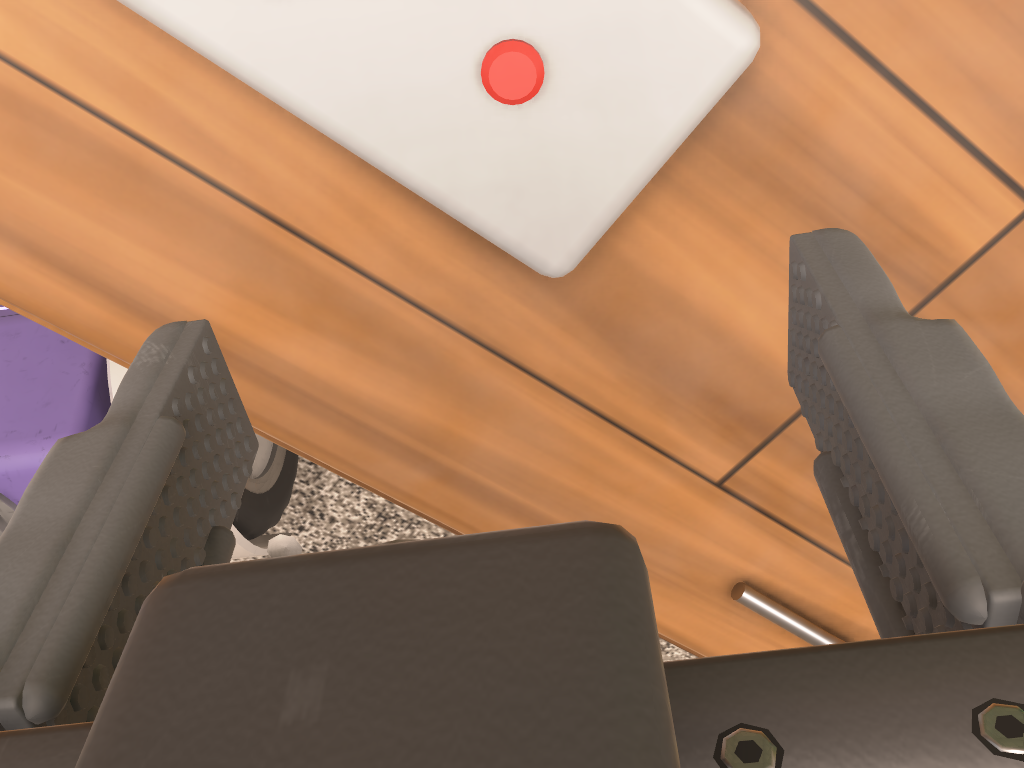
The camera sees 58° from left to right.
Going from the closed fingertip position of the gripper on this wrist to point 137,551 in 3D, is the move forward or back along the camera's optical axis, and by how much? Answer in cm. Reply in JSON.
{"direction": "back", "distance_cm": 3.8}

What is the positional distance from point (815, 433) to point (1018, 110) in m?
0.18

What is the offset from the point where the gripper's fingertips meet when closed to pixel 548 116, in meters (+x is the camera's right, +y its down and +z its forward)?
(0.011, -0.063, 0.083)

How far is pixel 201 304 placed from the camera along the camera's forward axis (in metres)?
0.30

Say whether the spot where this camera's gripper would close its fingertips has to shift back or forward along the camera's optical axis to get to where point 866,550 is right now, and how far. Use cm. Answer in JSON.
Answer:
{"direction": "back", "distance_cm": 3.7}

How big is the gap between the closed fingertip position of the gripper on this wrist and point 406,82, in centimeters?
10.8

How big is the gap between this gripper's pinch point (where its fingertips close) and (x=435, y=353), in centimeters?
15.6

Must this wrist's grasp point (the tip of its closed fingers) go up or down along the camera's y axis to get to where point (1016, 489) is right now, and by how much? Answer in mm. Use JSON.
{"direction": "down", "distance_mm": 17}

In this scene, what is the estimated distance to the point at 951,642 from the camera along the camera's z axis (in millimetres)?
70

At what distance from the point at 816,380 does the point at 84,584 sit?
4.07 inches

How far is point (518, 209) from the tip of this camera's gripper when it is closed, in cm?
10.6

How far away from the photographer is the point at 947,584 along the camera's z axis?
8.9cm

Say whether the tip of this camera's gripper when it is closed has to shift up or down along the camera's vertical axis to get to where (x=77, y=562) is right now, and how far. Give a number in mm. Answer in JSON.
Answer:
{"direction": "down", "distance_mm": 27}

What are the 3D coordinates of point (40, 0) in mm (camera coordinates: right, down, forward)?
(-125, -102, 246)

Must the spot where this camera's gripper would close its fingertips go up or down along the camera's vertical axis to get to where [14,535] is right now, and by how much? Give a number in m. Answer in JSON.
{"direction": "down", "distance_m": 0.025}

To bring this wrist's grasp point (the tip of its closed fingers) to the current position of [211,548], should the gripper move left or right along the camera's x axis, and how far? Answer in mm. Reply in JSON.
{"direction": "left", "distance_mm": 44}

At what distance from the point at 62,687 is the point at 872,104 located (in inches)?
9.85

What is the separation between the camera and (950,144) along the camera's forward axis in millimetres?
271

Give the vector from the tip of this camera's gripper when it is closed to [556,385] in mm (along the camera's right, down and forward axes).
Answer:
(17, 7, 162)

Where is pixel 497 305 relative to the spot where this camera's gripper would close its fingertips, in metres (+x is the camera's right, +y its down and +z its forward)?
(-0.003, -0.019, 0.143)
